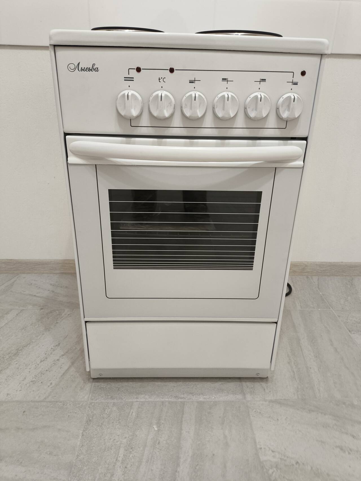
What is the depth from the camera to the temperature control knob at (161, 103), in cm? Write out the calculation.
Edge pixels: (161, 90), (161, 120)
Actual size across the line of sight ≈ 5.5 cm
Size in pixels = 120 - 90 = 30 px
Focal length ≈ 350 px
Depth = focal length × actual size / size in pixels = 350 × 5.5 / 30 = 64.2 cm
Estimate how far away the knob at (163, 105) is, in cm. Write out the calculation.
Edge pixels: (161, 90), (161, 119)
Actual size across the line of sight ≈ 5.5 cm
Size in pixels = 119 - 90 = 29 px
Depth = focal length × actual size / size in pixels = 350 × 5.5 / 29 = 66.4 cm
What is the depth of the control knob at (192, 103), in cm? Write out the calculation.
Edge pixels: (193, 91), (193, 120)
Actual size across the line of sight ≈ 5.4 cm
Size in pixels = 120 - 91 = 29 px
Depth = focal length × actual size / size in pixels = 350 × 5.4 / 29 = 65.2 cm
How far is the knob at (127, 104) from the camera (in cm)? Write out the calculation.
Edge pixels: (129, 89), (129, 119)
Actual size across the line of sight ≈ 5.5 cm
Size in pixels = 119 - 89 = 30 px
Depth = focal length × actual size / size in pixels = 350 × 5.5 / 30 = 64.2 cm
